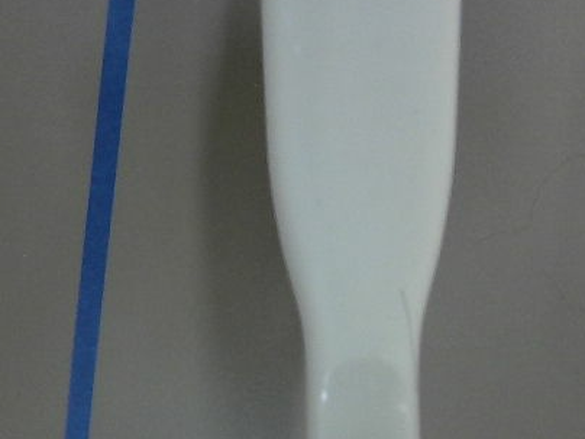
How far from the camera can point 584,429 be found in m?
0.288

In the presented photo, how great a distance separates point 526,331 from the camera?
0.922 ft

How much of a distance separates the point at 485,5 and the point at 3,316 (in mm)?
232

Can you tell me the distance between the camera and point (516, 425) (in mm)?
288

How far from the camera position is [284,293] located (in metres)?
0.278

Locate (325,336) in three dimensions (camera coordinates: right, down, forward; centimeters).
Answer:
(0.7, 2.4, 14.0)

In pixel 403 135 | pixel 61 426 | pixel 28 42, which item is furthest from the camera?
pixel 61 426

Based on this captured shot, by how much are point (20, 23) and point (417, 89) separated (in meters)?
0.187

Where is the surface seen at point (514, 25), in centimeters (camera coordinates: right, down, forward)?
(8.7, -7.6, 26.0)

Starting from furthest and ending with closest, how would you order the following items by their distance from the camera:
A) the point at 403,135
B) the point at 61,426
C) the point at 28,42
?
the point at 61,426
the point at 28,42
the point at 403,135

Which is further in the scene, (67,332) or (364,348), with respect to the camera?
(67,332)

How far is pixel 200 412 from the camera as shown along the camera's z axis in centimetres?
28.6

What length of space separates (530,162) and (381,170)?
15.5 cm

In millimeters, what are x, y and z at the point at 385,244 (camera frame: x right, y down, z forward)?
(19, 5, 138)

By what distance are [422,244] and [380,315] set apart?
0.017 m

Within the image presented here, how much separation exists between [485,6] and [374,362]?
6.91 inches

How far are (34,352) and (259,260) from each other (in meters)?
0.102

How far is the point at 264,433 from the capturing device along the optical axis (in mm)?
288

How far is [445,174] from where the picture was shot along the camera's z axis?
0.145 m

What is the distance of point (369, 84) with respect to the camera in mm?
135

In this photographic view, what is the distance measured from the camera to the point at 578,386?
285 millimetres

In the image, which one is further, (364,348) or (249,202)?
(249,202)

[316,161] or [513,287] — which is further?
[513,287]
